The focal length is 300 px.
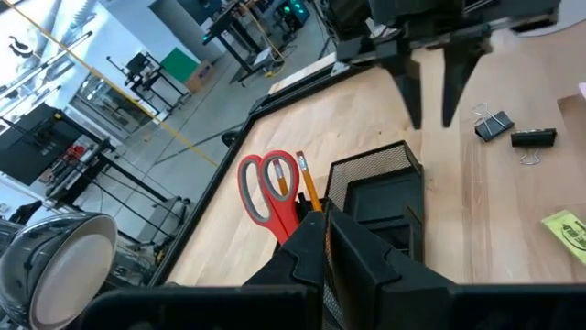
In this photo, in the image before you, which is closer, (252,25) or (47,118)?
(47,118)

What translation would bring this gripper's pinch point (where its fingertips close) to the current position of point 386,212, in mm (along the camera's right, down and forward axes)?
(98, 33, 241)

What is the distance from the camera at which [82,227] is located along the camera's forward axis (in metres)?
0.311

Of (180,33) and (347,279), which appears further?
(180,33)

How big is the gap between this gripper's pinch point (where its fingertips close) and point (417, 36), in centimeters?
22.2

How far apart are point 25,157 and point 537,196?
9.554ft

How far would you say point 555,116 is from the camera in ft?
0.973

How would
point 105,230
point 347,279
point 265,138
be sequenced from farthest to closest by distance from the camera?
1. point 265,138
2. point 105,230
3. point 347,279

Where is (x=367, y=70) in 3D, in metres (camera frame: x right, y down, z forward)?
(0.151, -0.206, 0.621)

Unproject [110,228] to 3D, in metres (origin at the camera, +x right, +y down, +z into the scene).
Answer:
(-0.221, 0.072, 0.351)

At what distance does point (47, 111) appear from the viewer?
7.385ft

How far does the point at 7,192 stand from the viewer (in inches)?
99.70

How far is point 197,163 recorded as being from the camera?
3.509m

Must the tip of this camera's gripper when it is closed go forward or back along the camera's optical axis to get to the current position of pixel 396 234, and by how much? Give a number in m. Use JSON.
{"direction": "forward", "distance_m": 0.172}

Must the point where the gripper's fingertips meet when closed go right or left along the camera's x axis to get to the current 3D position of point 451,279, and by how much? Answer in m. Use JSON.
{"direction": "right", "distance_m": 0.129}

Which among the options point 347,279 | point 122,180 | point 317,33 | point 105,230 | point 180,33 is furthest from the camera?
point 180,33

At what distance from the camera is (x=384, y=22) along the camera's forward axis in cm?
24.2

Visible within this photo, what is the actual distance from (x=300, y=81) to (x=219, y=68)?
5303mm

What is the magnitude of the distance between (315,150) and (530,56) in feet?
1.088

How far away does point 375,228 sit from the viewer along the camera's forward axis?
0.952ft

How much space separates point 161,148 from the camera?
4579mm

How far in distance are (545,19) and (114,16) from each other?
5.833 m

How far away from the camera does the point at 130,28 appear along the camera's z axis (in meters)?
4.772

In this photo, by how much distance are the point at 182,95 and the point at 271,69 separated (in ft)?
6.597

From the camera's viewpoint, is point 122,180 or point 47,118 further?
point 122,180

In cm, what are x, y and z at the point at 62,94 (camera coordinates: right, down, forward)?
(-341.3, -107.7, 429.9)

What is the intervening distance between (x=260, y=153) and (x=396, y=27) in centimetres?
46.9
